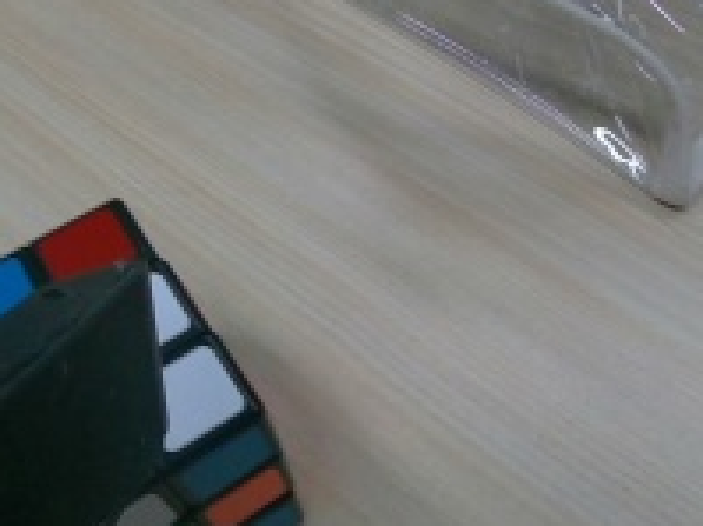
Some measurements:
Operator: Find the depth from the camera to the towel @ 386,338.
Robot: Can't see any towel
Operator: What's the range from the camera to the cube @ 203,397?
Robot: 13.0 centimetres
